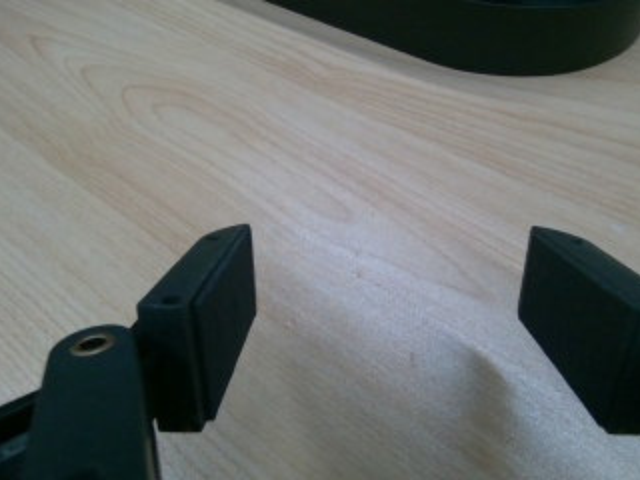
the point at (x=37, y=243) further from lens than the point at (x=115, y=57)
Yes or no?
no

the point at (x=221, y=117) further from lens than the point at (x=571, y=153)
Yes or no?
yes

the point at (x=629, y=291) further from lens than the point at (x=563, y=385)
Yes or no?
no

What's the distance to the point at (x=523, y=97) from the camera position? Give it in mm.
174 millimetres

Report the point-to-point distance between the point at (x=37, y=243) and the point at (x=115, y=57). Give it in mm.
109 millimetres

